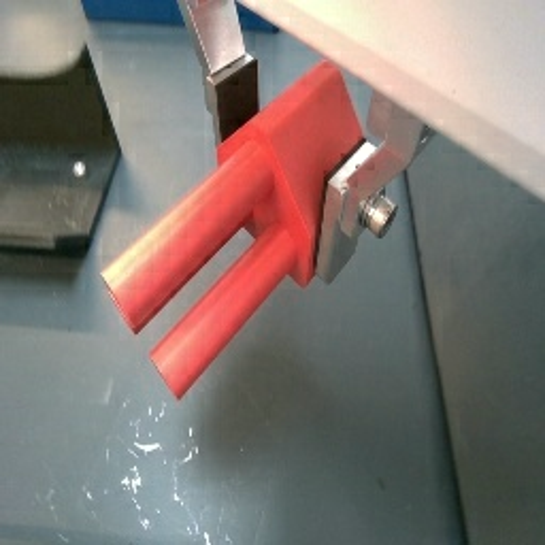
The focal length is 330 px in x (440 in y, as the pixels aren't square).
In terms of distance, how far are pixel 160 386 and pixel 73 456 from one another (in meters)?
0.055

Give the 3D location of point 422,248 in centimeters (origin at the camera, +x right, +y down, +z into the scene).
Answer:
(11.6, -1.4, 24.6)

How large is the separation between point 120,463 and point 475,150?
0.203 meters

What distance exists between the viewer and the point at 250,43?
37.2cm

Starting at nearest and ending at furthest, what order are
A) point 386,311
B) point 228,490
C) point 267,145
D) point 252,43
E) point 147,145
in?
point 267,145
point 228,490
point 386,311
point 147,145
point 252,43

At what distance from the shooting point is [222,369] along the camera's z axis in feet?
0.701

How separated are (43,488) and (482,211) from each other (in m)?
0.294

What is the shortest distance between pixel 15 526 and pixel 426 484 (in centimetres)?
22.5

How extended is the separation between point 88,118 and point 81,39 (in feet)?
0.531

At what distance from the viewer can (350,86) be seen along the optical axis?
1.119 feet

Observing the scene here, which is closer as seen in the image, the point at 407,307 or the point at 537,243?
the point at 537,243

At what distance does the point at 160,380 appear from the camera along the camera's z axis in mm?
210

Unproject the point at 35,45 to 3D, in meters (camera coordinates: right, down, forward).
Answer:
(-0.257, -0.189, 0.365)

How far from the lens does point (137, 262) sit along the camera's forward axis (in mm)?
108

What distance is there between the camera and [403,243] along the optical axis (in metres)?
0.257

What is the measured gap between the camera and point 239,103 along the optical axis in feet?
0.483

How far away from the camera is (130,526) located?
0.578ft

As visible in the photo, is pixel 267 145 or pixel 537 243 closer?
pixel 267 145

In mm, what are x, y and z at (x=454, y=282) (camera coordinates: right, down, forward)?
(124, 5, 217)

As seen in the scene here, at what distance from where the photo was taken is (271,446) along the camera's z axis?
194 millimetres

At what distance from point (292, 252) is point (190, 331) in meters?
0.047

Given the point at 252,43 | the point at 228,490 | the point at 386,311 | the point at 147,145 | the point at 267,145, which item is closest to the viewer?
the point at 267,145

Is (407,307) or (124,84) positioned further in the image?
(124,84)
